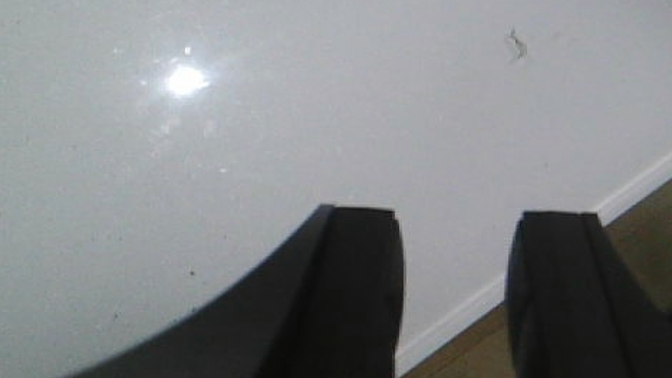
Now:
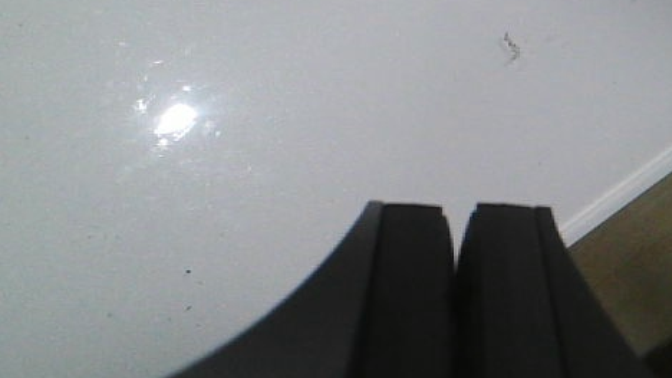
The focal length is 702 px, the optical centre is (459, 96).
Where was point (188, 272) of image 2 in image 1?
[192, 273]
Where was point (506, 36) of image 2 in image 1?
[512, 33]
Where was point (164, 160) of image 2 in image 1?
[166, 160]
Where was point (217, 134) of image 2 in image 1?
[218, 132]
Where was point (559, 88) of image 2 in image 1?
[565, 87]
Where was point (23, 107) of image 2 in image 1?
[23, 104]
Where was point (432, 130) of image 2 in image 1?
[436, 130]
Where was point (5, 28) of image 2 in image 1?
[2, 22]
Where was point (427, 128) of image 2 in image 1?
[431, 128]
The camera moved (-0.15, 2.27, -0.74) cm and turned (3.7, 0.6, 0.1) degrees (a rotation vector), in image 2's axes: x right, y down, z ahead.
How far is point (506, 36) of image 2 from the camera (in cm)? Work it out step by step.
Match in image 1: (512, 33)
Lens distortion: small
Without the rotation = (512, 33) rotated by (-3.7, -0.6, -0.1) degrees = (504, 78)
Shift in y = 78 − 36 = 42 px
Pixels from centre = 78 − 96 = -18 px
Depth = (focal length × move down − pixels from centre × move ahead) / shift = (702 × 2.27 − (-18) × (-0.74)) / 42 = (1593.54 − 13.32) / 42 = 1580.22 / 42 = 37.6 cm
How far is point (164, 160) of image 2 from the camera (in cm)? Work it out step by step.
Match in image 1: (166, 160)
Lens distortion: small
Without the rotation = (166, 160) rotated by (-3.7, -0.6, -0.1) degrees = (155, 207)
Shift in y = 207 − 160 = 47 px
Pixels from centre = 207 − 96 = 111 px
Depth = (focal length × move down − pixels from centre × move ahead) / shift = (702 × 2.27 − 111 × (-0.74)) / 47 = (1593.54 − (-82.14)) / 47 = 1675.68 / 47 = 35.7 cm
